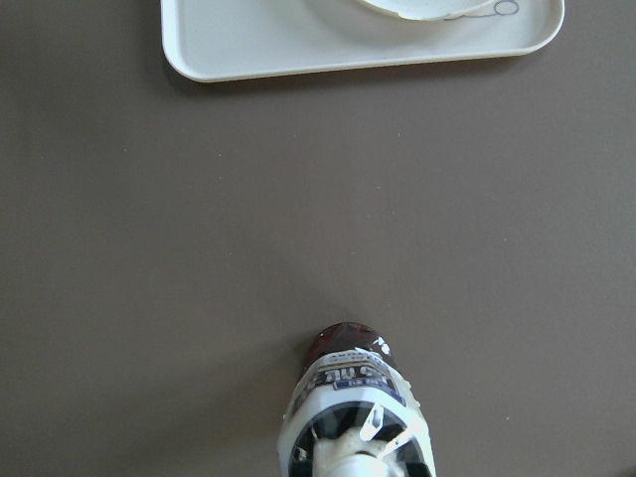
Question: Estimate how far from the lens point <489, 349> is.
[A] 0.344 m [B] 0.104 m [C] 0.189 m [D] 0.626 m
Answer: [A]

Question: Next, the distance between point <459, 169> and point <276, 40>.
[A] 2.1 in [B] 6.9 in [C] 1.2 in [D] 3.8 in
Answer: [B]

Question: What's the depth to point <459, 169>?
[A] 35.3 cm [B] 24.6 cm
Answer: [A]

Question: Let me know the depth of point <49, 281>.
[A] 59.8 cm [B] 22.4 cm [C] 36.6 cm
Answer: [C]

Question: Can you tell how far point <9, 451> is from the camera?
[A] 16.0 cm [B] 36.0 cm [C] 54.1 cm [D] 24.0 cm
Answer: [B]

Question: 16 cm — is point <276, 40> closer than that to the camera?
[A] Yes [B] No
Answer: [B]

